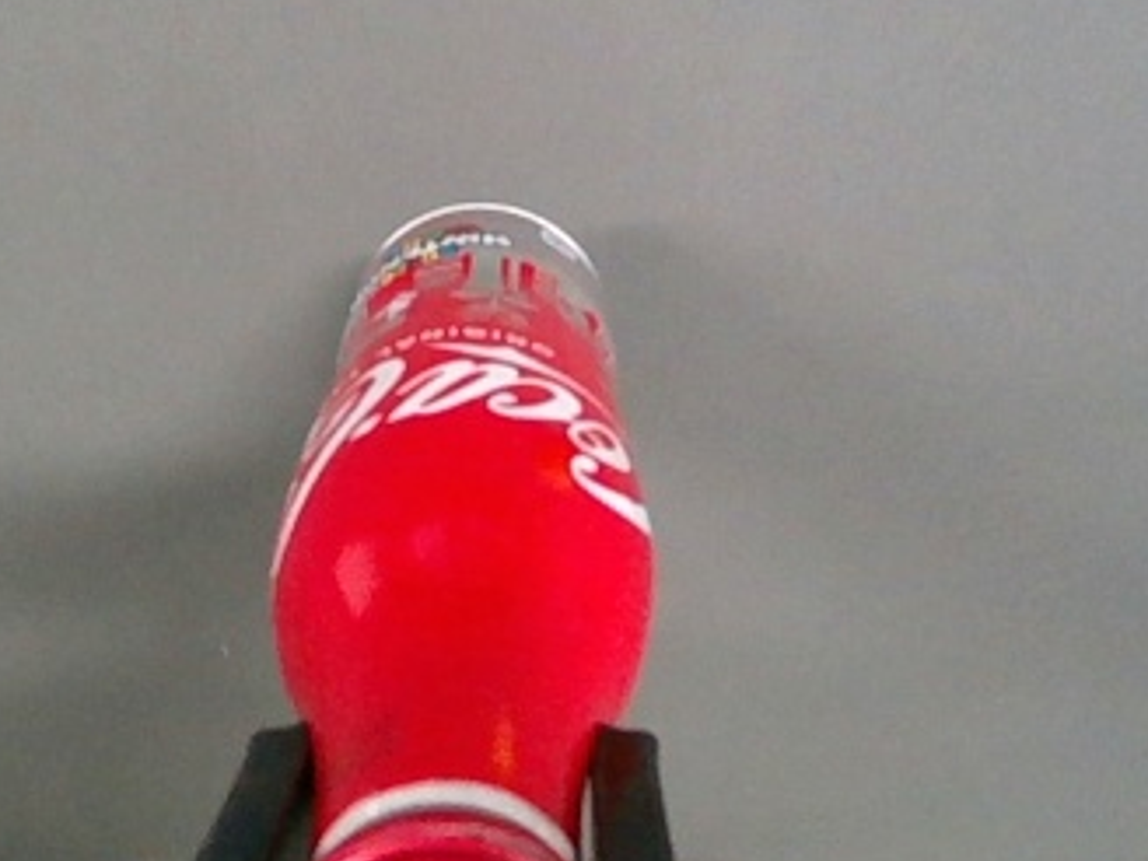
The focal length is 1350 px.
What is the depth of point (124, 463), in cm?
32.9
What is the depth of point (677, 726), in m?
0.358
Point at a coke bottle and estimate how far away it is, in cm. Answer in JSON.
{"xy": [460, 572], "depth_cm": 15.3}
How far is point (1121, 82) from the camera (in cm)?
33.0
